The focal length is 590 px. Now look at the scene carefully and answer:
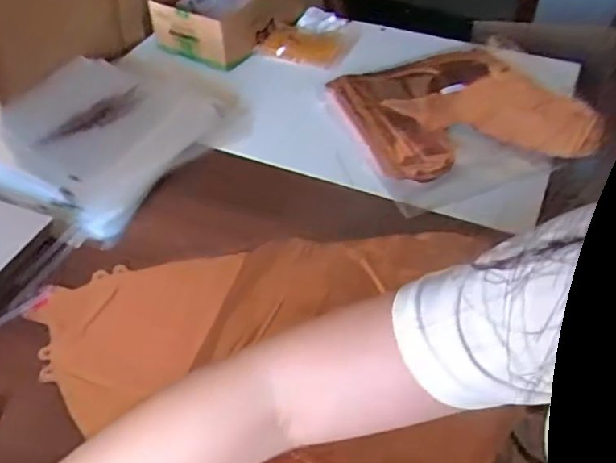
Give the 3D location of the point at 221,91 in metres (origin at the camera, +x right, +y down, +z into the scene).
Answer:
(-0.112, -0.180, 0.763)

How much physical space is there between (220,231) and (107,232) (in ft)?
0.386

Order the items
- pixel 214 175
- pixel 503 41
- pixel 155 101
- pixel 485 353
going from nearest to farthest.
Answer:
pixel 485 353
pixel 214 175
pixel 155 101
pixel 503 41

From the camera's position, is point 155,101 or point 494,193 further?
point 155,101

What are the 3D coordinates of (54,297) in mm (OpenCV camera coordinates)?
(-233, 60, 537)

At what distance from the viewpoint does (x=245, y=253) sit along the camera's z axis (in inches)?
22.43

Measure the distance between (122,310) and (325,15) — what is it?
0.628 meters

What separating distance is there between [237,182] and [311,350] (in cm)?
33.2

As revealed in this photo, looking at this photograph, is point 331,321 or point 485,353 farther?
point 331,321

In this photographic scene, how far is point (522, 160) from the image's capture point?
0.678m

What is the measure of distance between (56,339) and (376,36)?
26.81 inches

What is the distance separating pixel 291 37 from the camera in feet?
2.847

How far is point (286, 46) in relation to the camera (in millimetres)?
860

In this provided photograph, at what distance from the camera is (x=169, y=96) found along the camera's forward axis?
0.746 m

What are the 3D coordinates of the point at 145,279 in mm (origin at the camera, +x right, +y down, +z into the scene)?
(-154, 45, 557)

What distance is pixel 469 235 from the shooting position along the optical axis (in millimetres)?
606

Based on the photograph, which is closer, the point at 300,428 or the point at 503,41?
the point at 300,428

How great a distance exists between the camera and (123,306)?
535 millimetres

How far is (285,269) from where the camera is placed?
1.869 feet

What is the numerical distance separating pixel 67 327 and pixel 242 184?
22.8cm

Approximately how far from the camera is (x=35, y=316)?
0.523 meters

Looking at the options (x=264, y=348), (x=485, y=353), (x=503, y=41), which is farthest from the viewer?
(x=503, y=41)

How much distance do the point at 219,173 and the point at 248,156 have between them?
65 mm
